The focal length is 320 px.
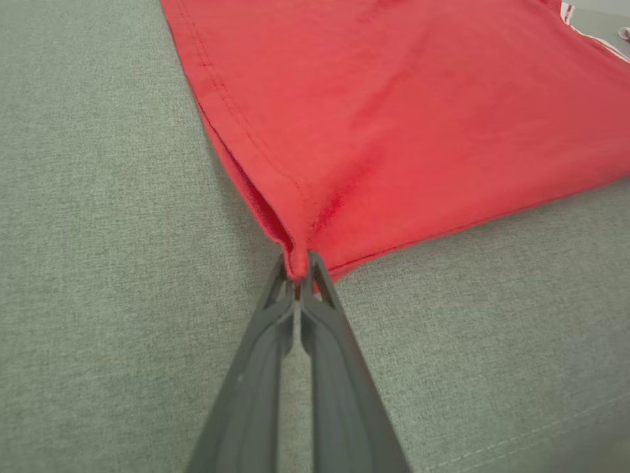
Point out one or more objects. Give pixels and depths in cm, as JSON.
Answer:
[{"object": "garment", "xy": [399, 119], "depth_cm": 19.4}]

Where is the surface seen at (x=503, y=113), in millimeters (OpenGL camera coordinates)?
(120, 79, -210)

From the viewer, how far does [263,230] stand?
137mm

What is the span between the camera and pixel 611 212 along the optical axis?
19.5cm

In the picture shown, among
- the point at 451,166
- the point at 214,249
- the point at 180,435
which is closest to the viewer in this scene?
the point at 180,435

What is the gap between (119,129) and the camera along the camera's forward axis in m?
0.160

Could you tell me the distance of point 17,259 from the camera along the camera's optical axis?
0.121 m

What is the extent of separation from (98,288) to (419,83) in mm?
217

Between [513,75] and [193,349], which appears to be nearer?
[193,349]

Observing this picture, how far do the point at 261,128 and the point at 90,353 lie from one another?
0.132m

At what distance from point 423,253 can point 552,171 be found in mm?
99

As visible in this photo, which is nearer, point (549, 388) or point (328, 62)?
point (549, 388)

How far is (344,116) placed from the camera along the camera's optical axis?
188 millimetres

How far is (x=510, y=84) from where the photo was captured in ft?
0.747

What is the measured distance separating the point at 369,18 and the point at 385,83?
83 mm

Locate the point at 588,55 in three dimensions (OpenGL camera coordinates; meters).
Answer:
(0.229, 0.151, -0.269)

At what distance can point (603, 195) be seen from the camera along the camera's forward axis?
200 millimetres

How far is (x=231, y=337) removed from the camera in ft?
0.411
